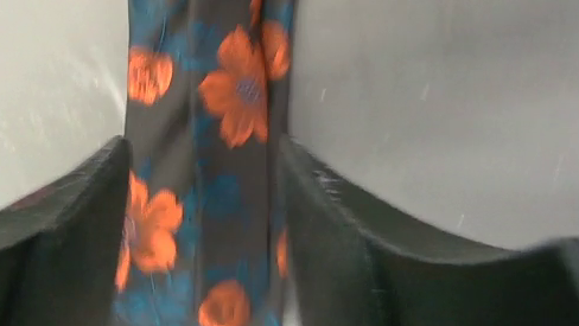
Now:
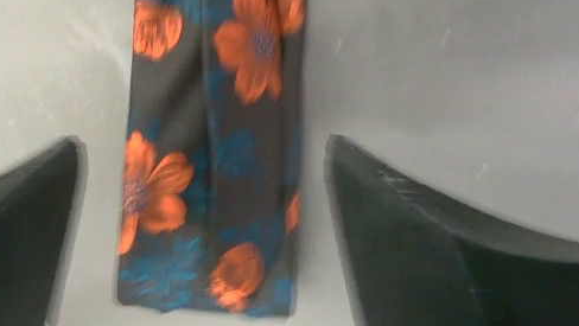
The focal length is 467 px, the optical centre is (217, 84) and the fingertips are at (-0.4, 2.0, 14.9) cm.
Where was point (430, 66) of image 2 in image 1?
[411, 115]
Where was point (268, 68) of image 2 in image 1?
[254, 113]
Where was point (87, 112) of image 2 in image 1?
[84, 143]
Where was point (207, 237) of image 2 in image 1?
[194, 274]
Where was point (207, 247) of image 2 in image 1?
[195, 283]
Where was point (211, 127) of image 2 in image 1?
[198, 169]
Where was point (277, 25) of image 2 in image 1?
[263, 72]
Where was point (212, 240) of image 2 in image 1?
[199, 277]
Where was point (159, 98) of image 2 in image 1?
[151, 140]
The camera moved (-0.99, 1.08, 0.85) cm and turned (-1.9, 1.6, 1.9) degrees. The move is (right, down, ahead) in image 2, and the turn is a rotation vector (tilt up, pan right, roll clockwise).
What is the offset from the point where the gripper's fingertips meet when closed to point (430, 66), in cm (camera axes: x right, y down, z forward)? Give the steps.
Match in image 1: (411, 115)
Lens distortion: small
With the camera's turn undone = (411, 115) rotated by (1.9, -1.6, -1.9) degrees = (396, 93)
Disparity in x = 396 - 430 = -34 px
Pixels from centre = 396 - 217 = 179 px
Depth = (focal length · move right - pixels from centre · move ahead) / disparity = (467 · (-0.99) - 179 · 0.85) / (-34) = (-462.33 - 152.15) / (-34) = -614.48 / (-34) = 18.1 cm
Right of the camera = (x - centre x) · depth / focal length = (430 - 217) · 18.1 / 467 = 8.3 cm
Down from the camera = (y - centre y) · depth / focal length = (66 - 84) · 18.1 / 467 = -0.7 cm
Offset = (right, down, depth) - fingertips = (8.3, -0.7, 18.1) - (-0.4, 2.0, 14.9) = (8.7, -2.7, 3.2) cm
Is that point where the fingertips would close? no
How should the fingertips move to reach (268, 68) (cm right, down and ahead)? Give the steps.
Match in image 1: (254, 113)
Lens distortion: small
With the camera's turn undone = (254, 113) rotated by (1.9, -1.6, -1.9) degrees = (242, 96)
Disparity in y = 96 - 68 = 28 px
Pixels from centre = 96 - 84 = 12 px
Depth = (focal length · move down - pixels from centre · move ahead) / disparity = (467 · 1.08 - 12 · 0.85) / 28 = (504.36 - 10.2) / 28 = 494.16 / 28 = 17.6 cm
Right of the camera = (x - centre x) · depth / focal length = (268 - 217) · 17.6 / 467 = 1.9 cm
Down from the camera = (y - centre y) · depth / focal length = (68 - 84) · 17.6 / 467 = -0.6 cm
Offset = (right, down, depth) - fingertips = (1.9, -0.6, 17.6) - (-0.4, 2.0, 14.9) = (2.3, -2.6, 2.7) cm
Is that point where the fingertips would close? no
